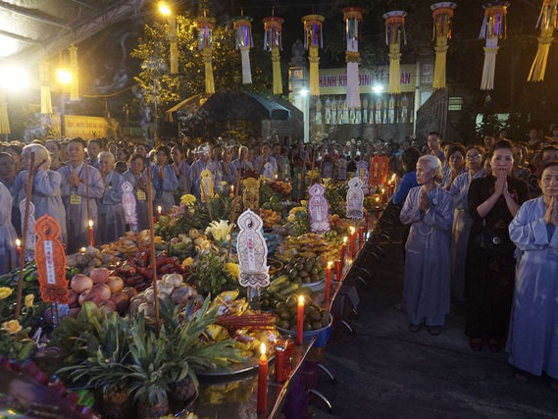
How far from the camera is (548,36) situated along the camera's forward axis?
7.24 metres

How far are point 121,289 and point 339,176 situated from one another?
642 cm

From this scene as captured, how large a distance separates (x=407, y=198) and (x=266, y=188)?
2.48 meters

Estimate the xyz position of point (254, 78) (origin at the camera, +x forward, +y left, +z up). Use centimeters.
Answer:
(1449, 84, 450)

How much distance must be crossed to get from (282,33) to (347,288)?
1900cm

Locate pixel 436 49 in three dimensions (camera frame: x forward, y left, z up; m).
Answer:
(7.10, -2.69, 2.72)

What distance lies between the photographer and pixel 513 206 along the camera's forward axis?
398cm

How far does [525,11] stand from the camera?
13.0m

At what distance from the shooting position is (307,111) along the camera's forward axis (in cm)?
2199

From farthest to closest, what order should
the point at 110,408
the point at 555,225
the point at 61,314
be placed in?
the point at 555,225 → the point at 61,314 → the point at 110,408

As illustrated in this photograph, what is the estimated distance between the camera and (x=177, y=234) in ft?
14.6

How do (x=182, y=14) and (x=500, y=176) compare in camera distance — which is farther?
(x=182, y=14)

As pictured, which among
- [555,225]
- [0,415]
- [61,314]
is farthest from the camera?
[555,225]

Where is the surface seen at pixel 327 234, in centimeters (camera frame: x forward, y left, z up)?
(452, -52, -26)

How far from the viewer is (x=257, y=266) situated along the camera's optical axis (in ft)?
9.20

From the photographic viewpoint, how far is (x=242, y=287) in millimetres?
3004

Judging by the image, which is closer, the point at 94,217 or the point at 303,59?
the point at 94,217

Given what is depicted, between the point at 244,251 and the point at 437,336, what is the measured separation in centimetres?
311

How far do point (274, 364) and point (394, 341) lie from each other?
2.89 metres

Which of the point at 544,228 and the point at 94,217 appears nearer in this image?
the point at 544,228

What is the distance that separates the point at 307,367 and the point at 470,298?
2.24 metres

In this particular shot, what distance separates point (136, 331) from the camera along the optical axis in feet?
6.10

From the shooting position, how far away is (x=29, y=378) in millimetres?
983
